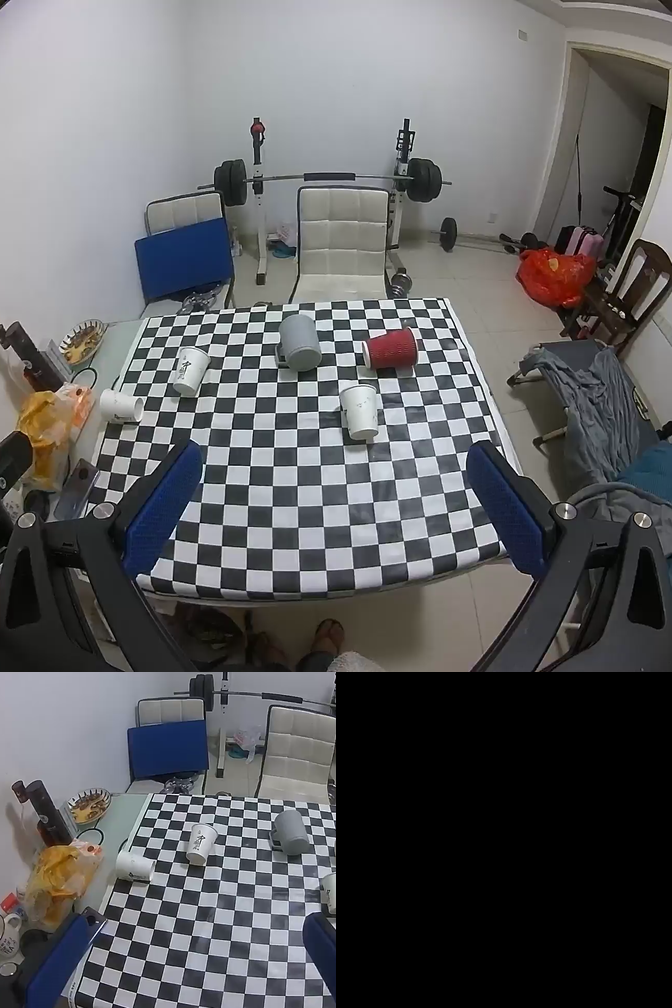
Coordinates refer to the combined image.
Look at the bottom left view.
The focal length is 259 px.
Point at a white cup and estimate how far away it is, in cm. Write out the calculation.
Position in the image: (134, 866)
Edge pixels: (115, 864), (153, 868)
Span in pixels = √((153 − 115)² + (868 − 864)²) = 38 px
True span ≈ 9.2 cm
Depth = focal length × true span ÷ span in pixels = 259 × 9.2 ÷ 38 = 62.7 cm
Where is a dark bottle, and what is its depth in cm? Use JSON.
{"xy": [46, 813], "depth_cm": 56.7}
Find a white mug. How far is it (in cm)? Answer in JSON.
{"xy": [0, 934], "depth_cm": 46.1}
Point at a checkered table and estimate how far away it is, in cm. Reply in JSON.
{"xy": [236, 973], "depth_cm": 46.9}
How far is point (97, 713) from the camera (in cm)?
94.5
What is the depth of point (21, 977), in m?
0.068
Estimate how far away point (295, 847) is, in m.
0.636
